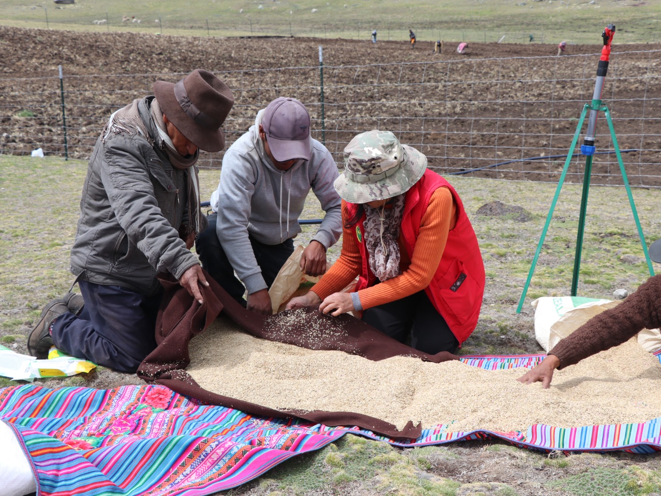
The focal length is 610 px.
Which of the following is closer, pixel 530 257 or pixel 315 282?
pixel 315 282

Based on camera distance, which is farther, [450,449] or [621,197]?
[621,197]

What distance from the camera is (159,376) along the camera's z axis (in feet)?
8.82

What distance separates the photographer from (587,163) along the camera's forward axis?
343cm

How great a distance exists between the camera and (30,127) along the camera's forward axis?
401 inches

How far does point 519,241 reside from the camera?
4.99 m

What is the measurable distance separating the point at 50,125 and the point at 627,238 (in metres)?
9.22

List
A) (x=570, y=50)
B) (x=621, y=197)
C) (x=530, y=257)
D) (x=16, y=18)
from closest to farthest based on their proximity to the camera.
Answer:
(x=530, y=257) < (x=621, y=197) < (x=570, y=50) < (x=16, y=18)

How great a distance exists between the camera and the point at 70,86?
13.0m

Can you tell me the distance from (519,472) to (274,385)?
42.1 inches

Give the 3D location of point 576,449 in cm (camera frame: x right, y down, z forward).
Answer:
(84, 69, 210)

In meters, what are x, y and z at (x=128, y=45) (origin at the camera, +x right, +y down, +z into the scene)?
(-6.23, -6.23, 18.60)

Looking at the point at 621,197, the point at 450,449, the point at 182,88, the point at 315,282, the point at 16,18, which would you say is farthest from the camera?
the point at 16,18

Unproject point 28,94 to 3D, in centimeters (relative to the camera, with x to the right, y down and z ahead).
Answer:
(-576, -292, 1146)

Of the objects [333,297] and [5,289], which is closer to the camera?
[333,297]

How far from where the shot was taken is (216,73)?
1409cm

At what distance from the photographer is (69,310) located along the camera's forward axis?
3.28 meters

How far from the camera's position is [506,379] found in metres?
2.53

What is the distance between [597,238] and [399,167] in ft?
9.79

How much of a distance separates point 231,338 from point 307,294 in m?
0.48

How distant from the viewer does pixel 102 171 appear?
276 centimetres

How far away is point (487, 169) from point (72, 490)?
691cm

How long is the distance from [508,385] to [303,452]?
904 millimetres
